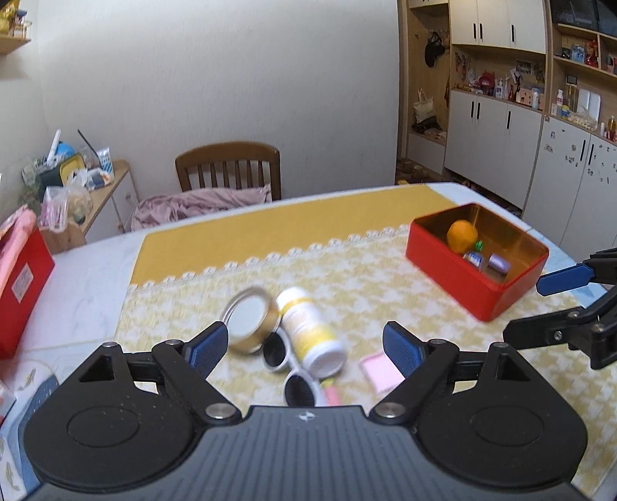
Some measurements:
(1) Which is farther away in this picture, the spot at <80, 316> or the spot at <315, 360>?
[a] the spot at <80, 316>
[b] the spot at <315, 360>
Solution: [a] the spot at <80, 316>
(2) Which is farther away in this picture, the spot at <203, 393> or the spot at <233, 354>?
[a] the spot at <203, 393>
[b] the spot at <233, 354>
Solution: [b] the spot at <233, 354>
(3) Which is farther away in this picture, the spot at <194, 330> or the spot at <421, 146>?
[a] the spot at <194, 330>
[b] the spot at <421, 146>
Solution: [b] the spot at <421, 146>
